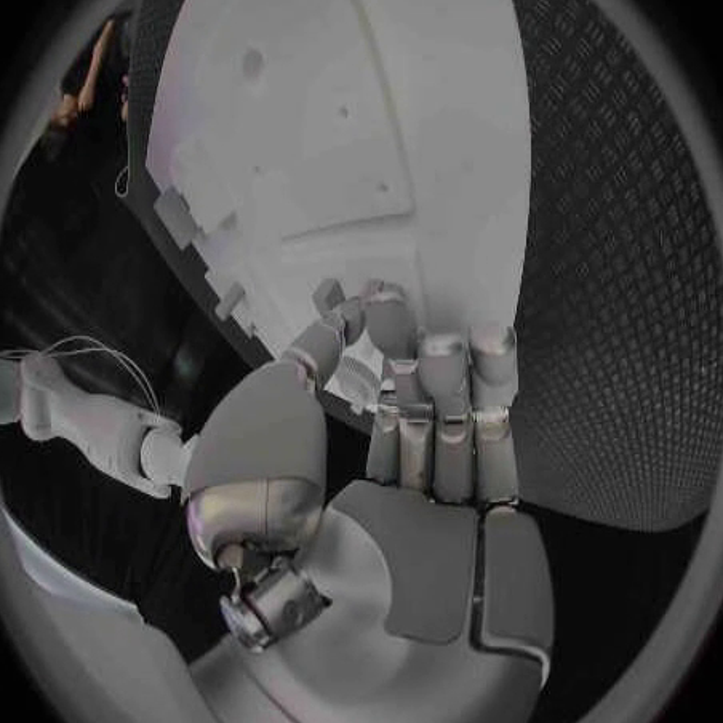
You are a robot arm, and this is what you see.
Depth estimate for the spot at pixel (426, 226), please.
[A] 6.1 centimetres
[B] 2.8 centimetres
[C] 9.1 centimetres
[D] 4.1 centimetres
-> C
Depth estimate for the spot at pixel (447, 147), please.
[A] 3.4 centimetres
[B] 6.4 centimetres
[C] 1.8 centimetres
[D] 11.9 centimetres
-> B
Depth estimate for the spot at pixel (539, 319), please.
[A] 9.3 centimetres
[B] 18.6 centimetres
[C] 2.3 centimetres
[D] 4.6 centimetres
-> A
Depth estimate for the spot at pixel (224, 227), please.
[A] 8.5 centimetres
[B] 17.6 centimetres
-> B
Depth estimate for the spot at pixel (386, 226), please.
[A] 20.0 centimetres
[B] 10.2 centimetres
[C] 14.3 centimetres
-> B
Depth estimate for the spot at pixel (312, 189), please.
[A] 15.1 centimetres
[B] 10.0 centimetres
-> B
